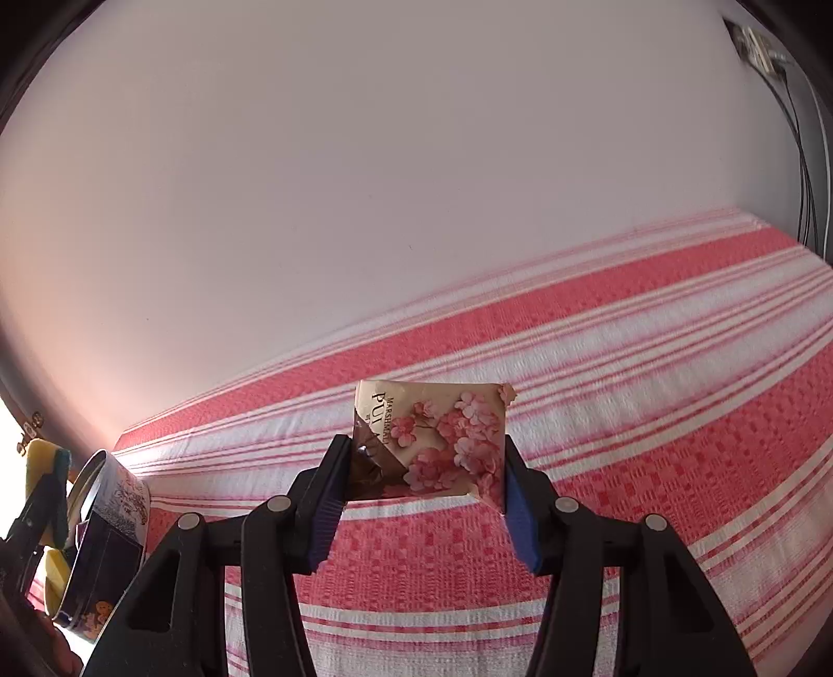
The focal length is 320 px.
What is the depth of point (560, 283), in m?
0.249
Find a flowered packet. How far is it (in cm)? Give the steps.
Position in the image: (420, 438)
Endpoints: (353, 436), (504, 448)
Apparent span = sqrt((504 - 353)**2 + (448 - 436)**2) = 151 px
True span ~ 5.1 cm
Depth = focal length * true span / apparent span = 320 * 5.1 / 151 = 10.8 cm
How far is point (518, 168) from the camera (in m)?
0.234
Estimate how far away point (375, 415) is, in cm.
10.7
